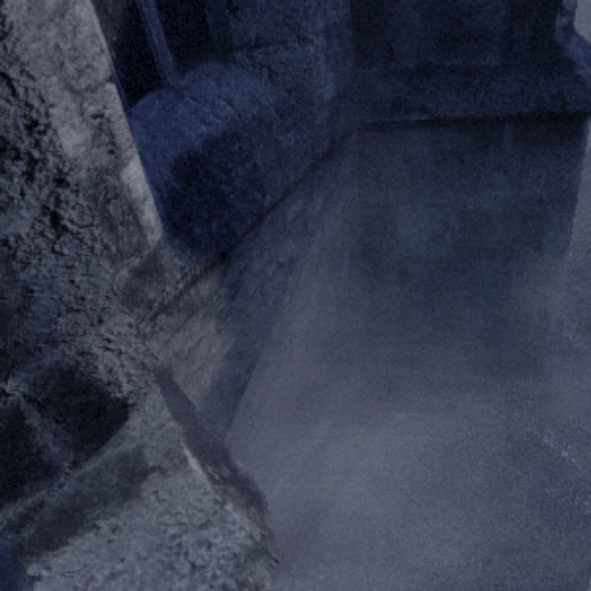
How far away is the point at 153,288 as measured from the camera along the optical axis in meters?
2.71

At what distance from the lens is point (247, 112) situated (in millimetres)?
3352

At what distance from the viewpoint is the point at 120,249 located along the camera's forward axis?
8.55 ft

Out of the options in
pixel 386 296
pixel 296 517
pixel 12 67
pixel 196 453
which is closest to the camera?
pixel 12 67

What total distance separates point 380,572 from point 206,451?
7.91 ft

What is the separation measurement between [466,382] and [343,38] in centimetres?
254

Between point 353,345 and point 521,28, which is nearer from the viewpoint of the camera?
point 521,28

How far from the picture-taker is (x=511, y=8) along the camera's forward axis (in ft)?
11.3

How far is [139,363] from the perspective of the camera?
1379 mm

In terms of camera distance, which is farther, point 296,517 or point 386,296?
point 386,296

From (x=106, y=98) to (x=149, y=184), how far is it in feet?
1.67

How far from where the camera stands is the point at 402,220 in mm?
4160

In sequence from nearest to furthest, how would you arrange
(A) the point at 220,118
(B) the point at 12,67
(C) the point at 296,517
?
(B) the point at 12,67 < (A) the point at 220,118 < (C) the point at 296,517

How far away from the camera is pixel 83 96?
7.56 feet

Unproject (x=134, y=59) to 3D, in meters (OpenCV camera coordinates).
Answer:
(-0.72, -1.01, 2.91)

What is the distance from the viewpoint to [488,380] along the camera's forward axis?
4.71 meters

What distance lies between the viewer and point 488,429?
453cm

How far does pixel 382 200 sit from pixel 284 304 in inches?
40.2

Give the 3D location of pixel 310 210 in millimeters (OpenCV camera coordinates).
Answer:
(75, -443, 3597)

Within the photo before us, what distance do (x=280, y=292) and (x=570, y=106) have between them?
69.7 inches

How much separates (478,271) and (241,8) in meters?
2.15

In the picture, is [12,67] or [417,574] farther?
[417,574]

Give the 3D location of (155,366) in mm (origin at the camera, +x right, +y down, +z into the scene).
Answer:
(-519, 276, 2281)
